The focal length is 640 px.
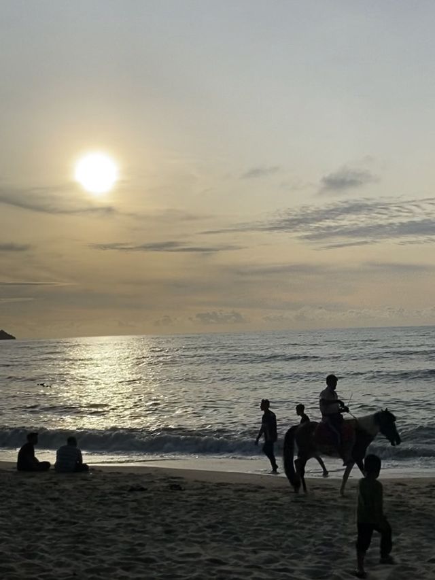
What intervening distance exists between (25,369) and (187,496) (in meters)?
62.7

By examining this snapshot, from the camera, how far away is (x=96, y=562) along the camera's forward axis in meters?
8.09

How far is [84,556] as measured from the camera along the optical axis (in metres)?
8.36

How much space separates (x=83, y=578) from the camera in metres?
7.50

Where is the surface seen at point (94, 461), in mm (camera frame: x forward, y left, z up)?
(20406, 3941, -5502)

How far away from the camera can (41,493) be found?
12.7 m

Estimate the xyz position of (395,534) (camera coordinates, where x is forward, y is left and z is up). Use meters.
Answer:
(9.79, -2.74, -3.76)

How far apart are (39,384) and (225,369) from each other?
17.1 m

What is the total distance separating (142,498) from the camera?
1236 cm

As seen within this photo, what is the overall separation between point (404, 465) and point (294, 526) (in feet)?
30.5

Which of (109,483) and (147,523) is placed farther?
(109,483)

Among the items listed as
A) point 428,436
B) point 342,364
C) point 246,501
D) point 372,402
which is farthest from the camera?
point 342,364

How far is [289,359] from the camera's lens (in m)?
69.1

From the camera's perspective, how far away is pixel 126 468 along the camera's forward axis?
58.2ft

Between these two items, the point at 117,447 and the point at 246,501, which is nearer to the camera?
the point at 246,501

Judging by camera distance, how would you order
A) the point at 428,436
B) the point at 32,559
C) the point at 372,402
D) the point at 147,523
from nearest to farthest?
the point at 32,559, the point at 147,523, the point at 428,436, the point at 372,402

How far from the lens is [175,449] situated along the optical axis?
22.8m

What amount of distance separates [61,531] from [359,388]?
111ft

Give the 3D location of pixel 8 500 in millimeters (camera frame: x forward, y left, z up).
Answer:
(12023, 3955, -3975)

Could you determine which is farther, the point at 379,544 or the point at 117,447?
the point at 117,447

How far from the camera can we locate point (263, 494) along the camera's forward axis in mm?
12961

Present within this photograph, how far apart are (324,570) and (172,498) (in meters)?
5.02

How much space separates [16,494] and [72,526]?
3180 millimetres
